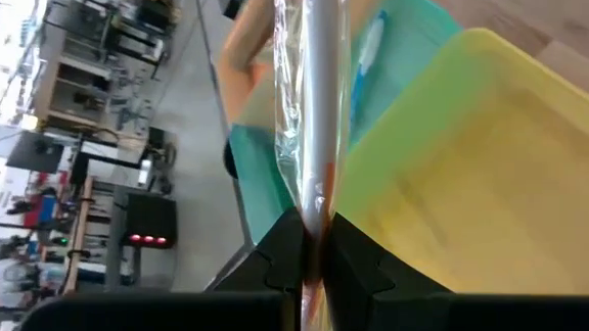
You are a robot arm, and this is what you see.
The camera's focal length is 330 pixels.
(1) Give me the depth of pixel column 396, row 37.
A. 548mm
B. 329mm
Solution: B.
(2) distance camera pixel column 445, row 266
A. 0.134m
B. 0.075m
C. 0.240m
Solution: C.
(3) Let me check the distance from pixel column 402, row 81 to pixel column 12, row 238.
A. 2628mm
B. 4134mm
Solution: B.
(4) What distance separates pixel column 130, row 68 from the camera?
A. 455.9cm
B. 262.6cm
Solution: A.
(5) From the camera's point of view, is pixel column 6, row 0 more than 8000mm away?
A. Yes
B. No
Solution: B.
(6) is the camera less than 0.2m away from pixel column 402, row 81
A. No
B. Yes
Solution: A.
